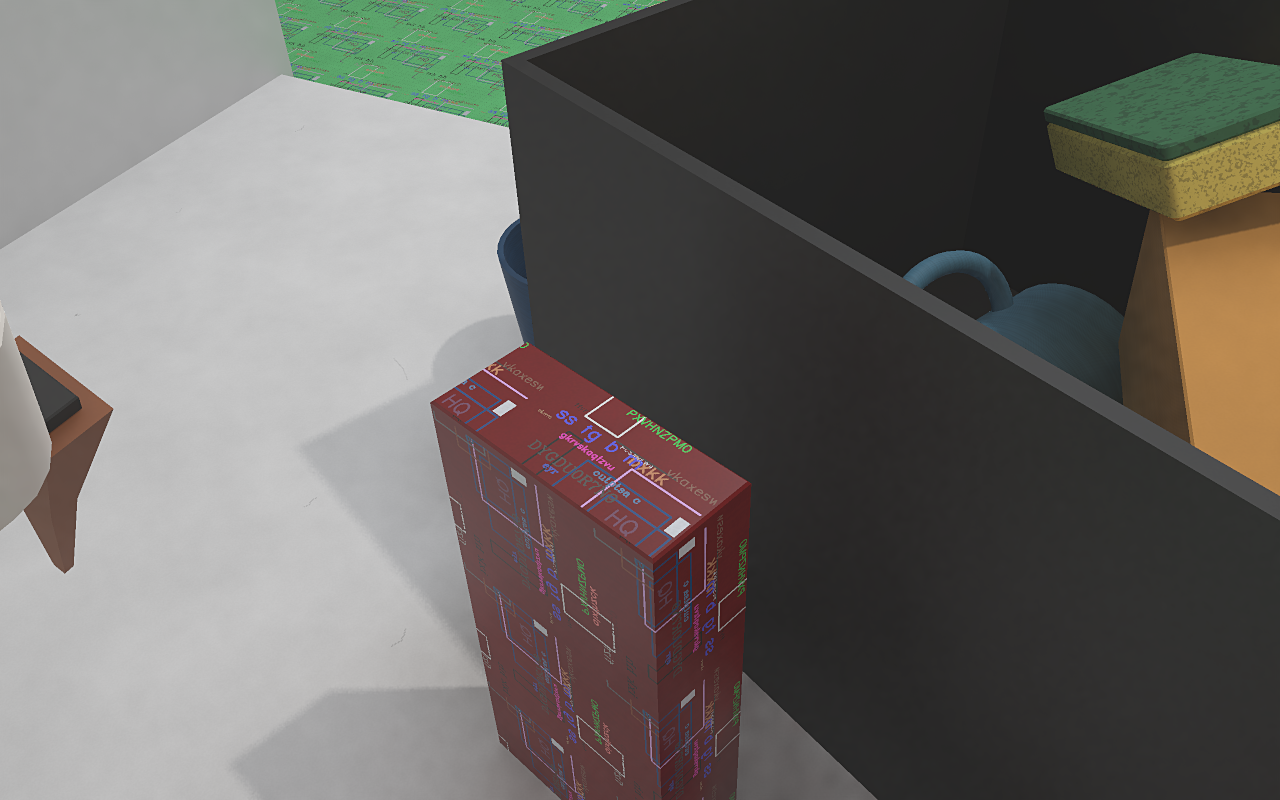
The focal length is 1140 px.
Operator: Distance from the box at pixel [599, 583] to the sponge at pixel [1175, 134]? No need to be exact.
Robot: ~26 centimeters
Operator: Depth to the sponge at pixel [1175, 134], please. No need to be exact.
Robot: ~40 centimeters
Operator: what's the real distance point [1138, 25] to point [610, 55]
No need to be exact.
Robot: ~26 centimeters
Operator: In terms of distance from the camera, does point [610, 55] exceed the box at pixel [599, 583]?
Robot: yes
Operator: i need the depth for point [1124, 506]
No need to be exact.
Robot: ~27 centimeters
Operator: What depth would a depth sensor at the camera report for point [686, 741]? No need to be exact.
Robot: ~35 centimeters
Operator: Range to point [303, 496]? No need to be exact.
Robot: ~55 centimeters
